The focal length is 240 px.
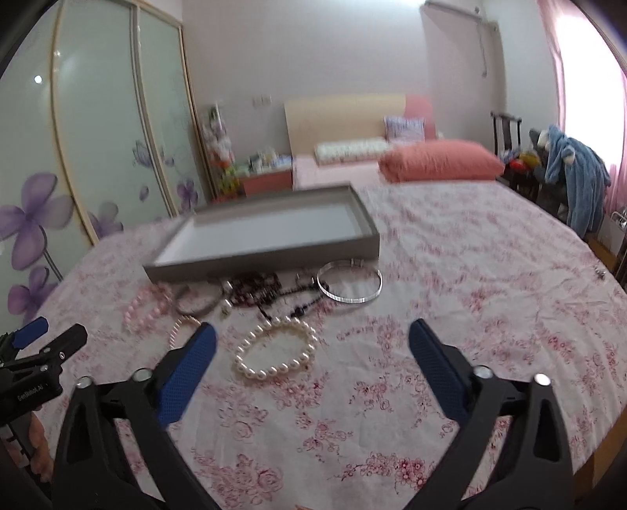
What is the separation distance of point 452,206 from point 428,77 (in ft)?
7.951

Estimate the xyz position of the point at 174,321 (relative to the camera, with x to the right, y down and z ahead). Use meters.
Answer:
(-0.160, 0.077, 0.237)

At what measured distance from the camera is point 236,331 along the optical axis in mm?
220

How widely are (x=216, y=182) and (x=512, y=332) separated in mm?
2477

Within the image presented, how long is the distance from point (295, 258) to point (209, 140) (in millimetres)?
2129

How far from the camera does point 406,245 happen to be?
302mm

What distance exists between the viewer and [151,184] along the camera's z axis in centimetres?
130.9

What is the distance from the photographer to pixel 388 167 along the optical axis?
146.2cm

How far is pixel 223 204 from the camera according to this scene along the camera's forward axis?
0.452 metres

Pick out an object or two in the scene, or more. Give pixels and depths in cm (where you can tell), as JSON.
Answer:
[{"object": "dark beads", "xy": [267, 294], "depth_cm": 25.7}, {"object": "cloth", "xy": [451, 275], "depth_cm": 24.3}, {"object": "thin shiny ring", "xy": [349, 283]}, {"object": "bed", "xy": [418, 222], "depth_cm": 35.1}, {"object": "flat grey tray", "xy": [274, 255], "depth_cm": 27.6}]

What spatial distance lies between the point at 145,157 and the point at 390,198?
157.4cm

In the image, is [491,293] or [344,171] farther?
[344,171]

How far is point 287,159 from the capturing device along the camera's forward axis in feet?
6.981

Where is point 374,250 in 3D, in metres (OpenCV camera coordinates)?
(0.072, -0.004, 0.280)

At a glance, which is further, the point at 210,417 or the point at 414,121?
the point at 414,121

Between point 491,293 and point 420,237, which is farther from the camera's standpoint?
point 420,237

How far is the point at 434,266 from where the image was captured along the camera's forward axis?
0.850ft

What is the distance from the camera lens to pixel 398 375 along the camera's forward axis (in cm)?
16.1
